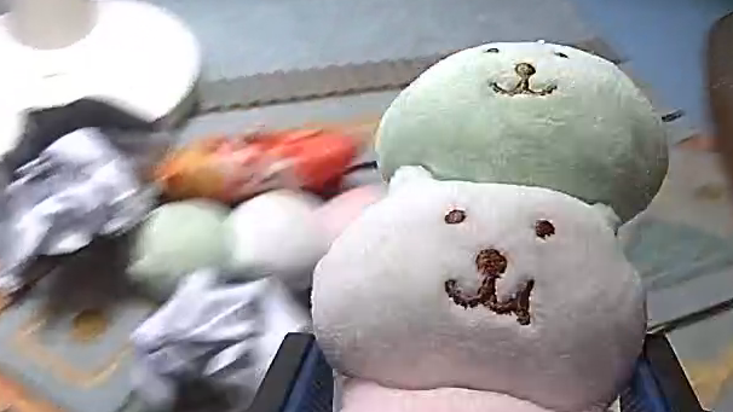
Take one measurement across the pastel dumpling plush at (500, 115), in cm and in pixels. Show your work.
True span ≈ 4.7 cm
Opposite edges: (398, 96), (666, 147)
Span in pixels = √((666 - 398)² + (147 - 96)²) = 273 px
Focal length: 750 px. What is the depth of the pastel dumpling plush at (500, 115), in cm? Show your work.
Depth = focal length × true span / span in pixels = 750 × 4.7 / 273 = 12.9 cm
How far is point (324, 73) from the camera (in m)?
0.400
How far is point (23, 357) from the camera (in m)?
0.228
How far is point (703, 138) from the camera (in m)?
0.413
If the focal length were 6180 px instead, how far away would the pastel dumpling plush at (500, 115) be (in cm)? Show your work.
Depth = focal length × true span / span in pixels = 6180 × 4.7 / 273 = 106.4 cm
